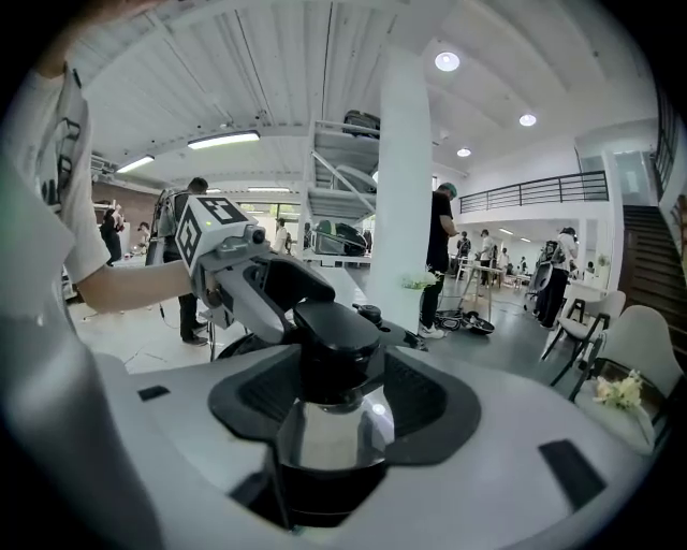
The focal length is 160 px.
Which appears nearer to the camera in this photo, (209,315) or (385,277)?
(209,315)

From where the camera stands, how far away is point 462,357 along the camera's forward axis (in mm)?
1129

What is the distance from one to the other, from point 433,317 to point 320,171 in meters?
1.841

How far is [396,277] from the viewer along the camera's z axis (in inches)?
32.48

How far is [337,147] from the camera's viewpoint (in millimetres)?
1076

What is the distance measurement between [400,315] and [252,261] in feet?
2.819

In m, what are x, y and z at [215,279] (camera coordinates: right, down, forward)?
(-0.124, 0.010, 0.135)

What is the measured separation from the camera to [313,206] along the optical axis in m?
1.448

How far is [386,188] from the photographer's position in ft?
2.552

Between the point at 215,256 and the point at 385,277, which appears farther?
the point at 385,277

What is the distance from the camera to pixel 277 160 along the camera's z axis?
10.348ft

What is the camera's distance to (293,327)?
0.129m

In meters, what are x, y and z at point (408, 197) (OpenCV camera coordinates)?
(0.337, -0.369, 0.754)

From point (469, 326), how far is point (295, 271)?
2.010 m

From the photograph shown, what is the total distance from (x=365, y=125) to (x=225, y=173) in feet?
15.036

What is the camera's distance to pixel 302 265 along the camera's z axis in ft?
0.675

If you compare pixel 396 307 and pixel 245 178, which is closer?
pixel 396 307
